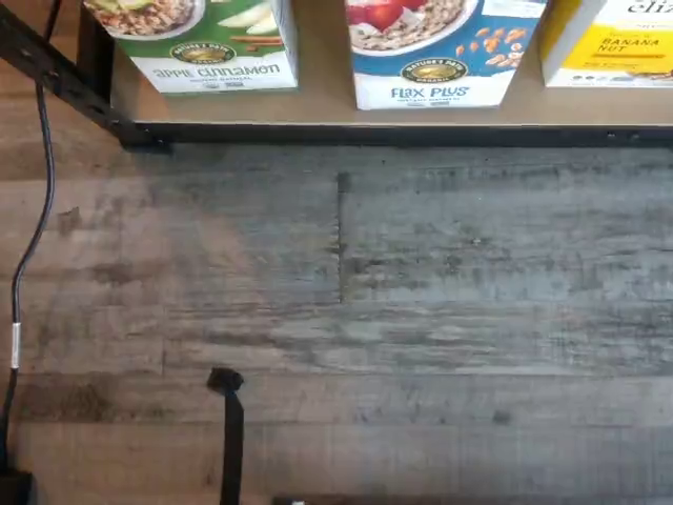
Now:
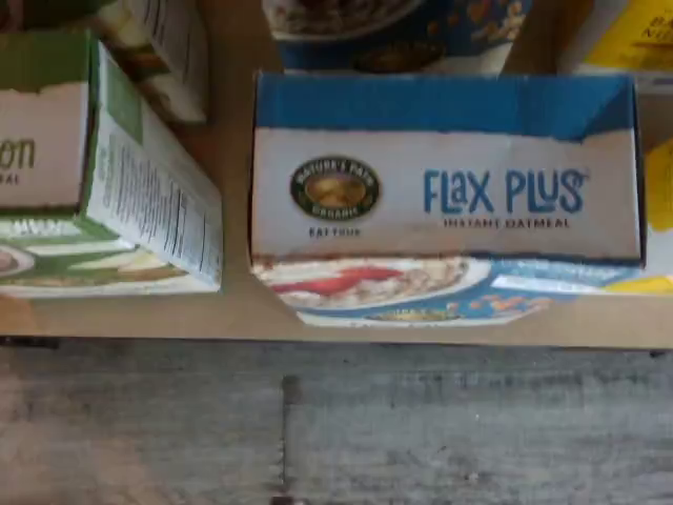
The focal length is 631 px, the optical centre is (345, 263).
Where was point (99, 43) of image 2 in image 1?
out of view
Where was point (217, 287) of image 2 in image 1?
[296, 84]
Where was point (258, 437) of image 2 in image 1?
[320, 216]
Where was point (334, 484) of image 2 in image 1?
[376, 247]
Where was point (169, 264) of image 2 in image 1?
[277, 29]
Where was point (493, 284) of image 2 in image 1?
[484, 11]
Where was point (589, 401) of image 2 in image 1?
[564, 187]
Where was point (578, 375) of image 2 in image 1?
[556, 168]
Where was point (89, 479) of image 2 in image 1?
[199, 246]
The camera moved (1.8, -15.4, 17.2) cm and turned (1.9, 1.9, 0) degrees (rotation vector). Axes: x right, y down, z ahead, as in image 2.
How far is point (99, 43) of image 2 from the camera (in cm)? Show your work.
Match in image 1: out of view, so can't triangulate
Depth by eye ≈ 21.7 cm
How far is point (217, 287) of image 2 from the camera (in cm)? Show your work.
Match in image 1: (296, 84)
Lens distortion: small
Corrected for the turn = (296, 84) rotated by (-1.9, -1.9, 0) degrees = (275, 106)
Parallax in y = 106 − 287 = -181 px
Pixels from centre = 106 − 263 = -157 px
Depth = (focal length × move down − pixels from centre × move ahead) / parallax = (631 × (-15.4) − (-157) × 17.2) / (-181) = (-9717.4 − (-2700.4)) / (-181) = -7017 / (-181) = 38.8 cm
